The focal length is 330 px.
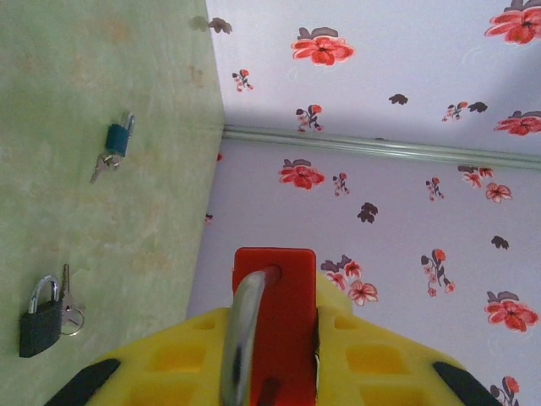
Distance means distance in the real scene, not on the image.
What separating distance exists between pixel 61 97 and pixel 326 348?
255 millimetres

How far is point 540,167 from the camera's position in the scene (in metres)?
0.871

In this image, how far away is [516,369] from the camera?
0.704m

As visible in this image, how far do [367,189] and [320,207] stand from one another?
132 millimetres

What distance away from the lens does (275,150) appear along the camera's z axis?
88.9 cm

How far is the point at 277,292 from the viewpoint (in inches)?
3.25

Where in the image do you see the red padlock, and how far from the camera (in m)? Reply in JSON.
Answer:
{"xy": [278, 296], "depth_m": 0.082}

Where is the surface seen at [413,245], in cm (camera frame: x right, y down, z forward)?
(34.7, 10.4, 80.1)

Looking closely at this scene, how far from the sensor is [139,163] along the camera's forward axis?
1.242ft

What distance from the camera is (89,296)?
0.300m

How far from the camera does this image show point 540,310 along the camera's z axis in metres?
0.749

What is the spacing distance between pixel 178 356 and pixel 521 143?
3.331ft

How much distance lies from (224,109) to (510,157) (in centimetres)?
76.0

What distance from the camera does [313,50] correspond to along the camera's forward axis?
2.119 ft

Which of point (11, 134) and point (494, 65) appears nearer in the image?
point (11, 134)

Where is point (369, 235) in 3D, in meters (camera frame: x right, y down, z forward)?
(0.242, 0.080, 0.809)

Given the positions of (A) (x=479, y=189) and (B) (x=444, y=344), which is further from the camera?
(A) (x=479, y=189)

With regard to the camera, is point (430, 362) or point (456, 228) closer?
point (430, 362)
